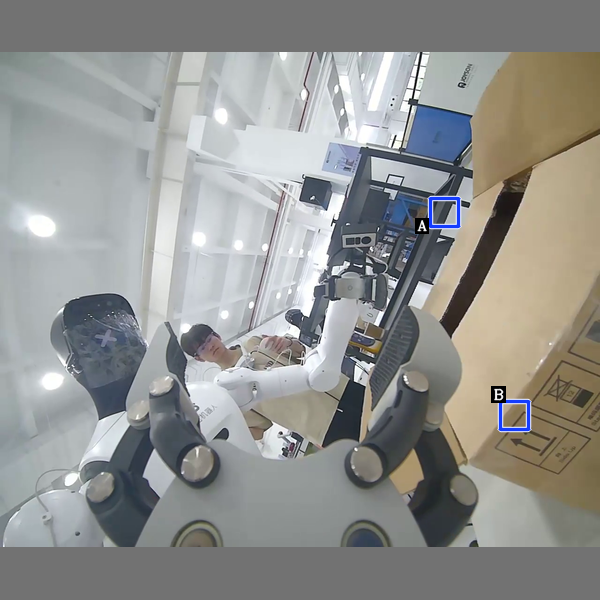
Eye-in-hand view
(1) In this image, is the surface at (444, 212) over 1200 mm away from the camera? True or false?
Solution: false
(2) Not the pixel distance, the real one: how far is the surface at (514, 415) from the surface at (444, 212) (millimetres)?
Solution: 862 mm
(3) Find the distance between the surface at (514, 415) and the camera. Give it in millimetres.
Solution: 134 mm
